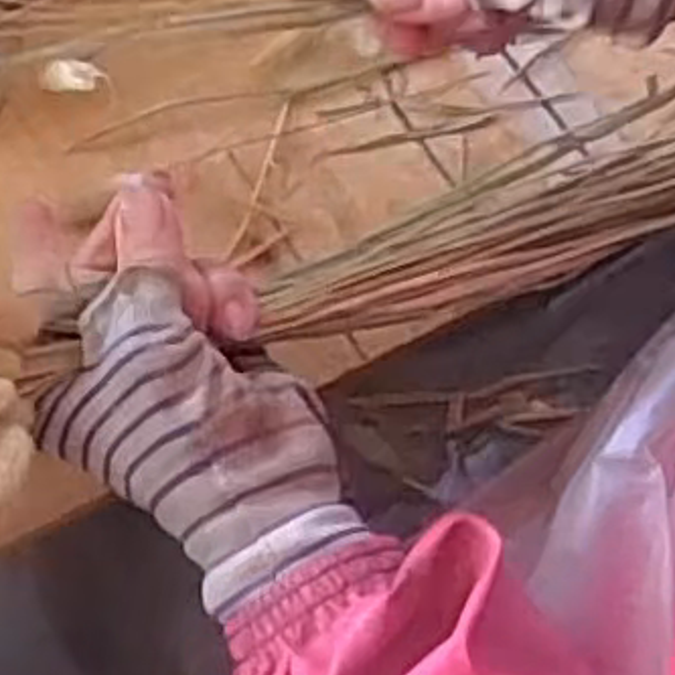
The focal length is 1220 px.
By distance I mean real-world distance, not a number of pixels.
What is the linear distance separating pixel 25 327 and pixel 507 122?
22.5 cm

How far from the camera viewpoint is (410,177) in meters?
0.47

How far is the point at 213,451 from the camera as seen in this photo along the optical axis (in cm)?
33.8

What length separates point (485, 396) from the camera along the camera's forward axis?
0.47 m

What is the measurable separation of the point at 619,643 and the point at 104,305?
6.83 inches

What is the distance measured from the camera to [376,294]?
0.40m

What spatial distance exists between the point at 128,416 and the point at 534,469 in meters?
0.16

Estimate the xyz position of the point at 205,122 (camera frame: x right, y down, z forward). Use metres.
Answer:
(-0.052, -0.084, 0.476)

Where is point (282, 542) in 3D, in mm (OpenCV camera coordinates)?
(-15, 56, 336)

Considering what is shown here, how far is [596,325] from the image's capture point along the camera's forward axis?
473mm

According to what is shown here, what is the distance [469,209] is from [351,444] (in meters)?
0.10

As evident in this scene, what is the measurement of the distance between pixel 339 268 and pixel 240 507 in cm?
10.5

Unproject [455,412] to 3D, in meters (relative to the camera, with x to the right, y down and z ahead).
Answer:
(0.042, 0.028, 0.462)

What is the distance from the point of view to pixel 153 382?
1.103ft

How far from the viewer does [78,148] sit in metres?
0.47

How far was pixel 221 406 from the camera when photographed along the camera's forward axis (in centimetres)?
34.4

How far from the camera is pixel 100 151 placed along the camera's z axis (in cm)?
46.5
